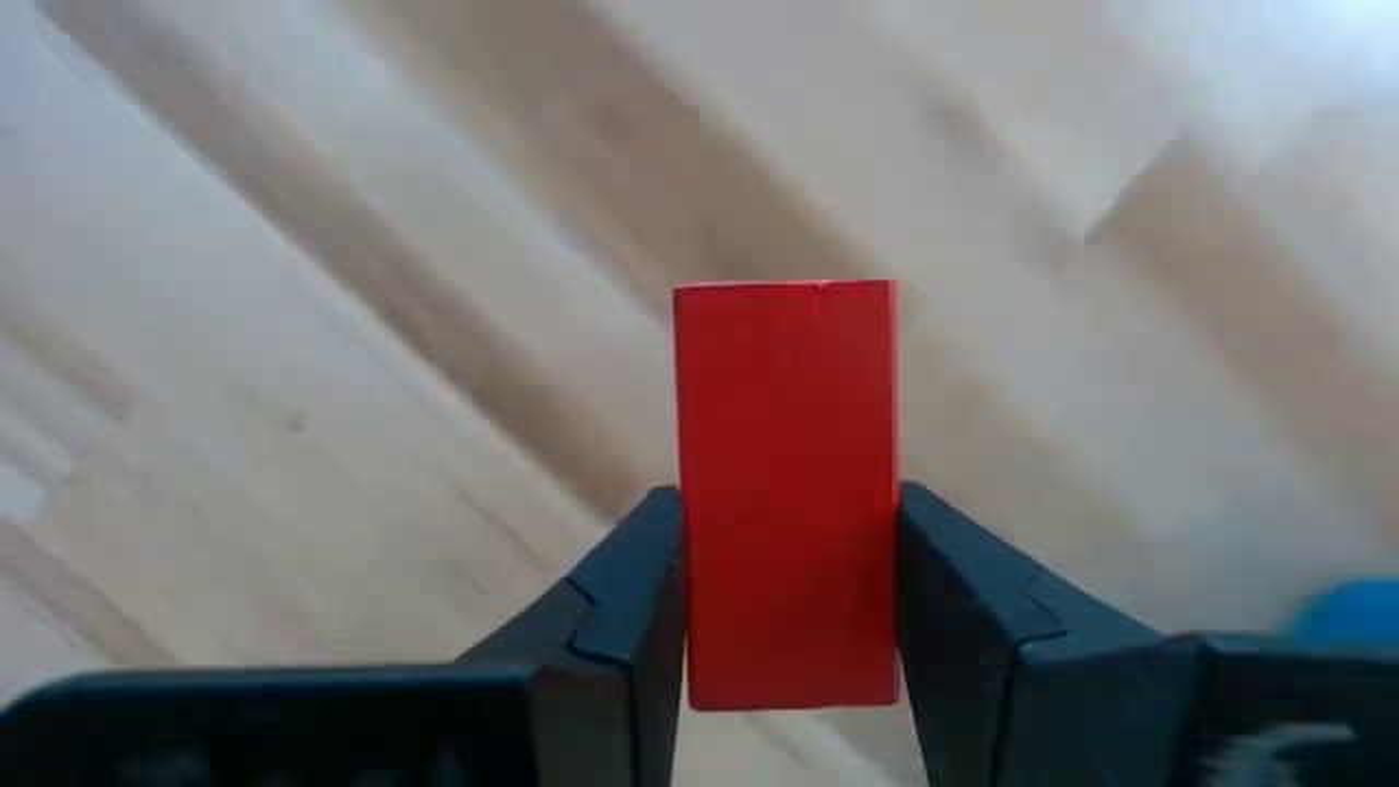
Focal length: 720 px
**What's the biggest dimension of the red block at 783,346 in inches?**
2.2 inches.

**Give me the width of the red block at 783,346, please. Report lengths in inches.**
1.1 inches.

